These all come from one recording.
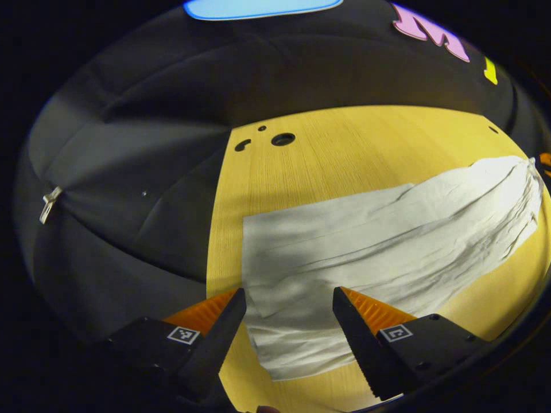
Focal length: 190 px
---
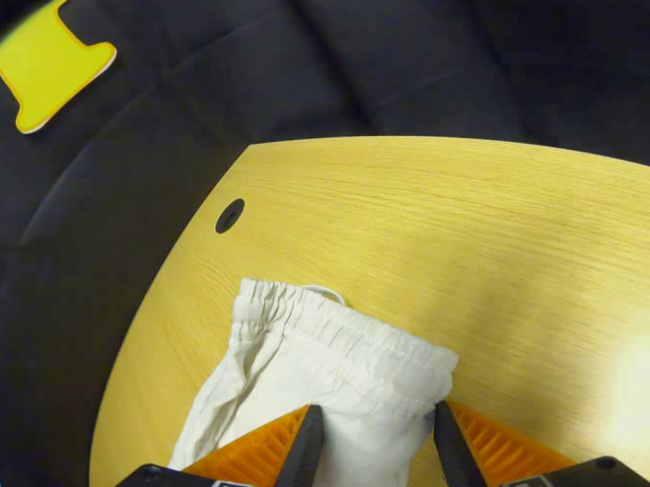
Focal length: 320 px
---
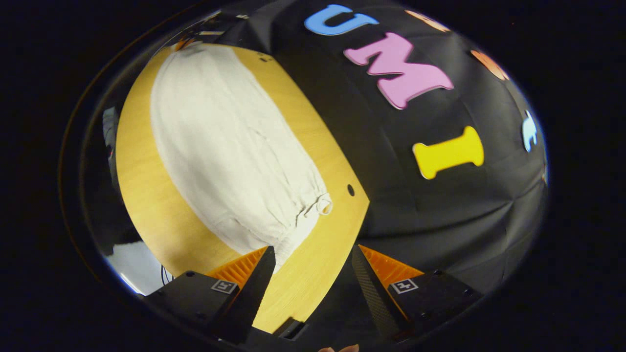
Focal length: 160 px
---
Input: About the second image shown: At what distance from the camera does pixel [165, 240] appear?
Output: Roughly 0.454 m
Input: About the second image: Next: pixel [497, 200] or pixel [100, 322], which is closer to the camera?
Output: Pixel [497, 200]
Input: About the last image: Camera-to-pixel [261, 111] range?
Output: Roughly 0.365 m
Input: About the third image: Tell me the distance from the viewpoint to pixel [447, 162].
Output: Roughly 0.421 m
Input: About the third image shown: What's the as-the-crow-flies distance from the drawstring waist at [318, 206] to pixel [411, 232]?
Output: Roughly 0.571 m
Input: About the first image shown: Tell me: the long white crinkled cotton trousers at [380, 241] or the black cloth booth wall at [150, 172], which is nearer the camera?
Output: The long white crinkled cotton trousers
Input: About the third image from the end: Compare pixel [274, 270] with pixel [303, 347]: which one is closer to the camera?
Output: Pixel [303, 347]
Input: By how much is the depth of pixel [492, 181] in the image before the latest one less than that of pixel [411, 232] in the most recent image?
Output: 0.433 m
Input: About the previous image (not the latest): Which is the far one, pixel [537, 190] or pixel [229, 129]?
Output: Pixel [229, 129]
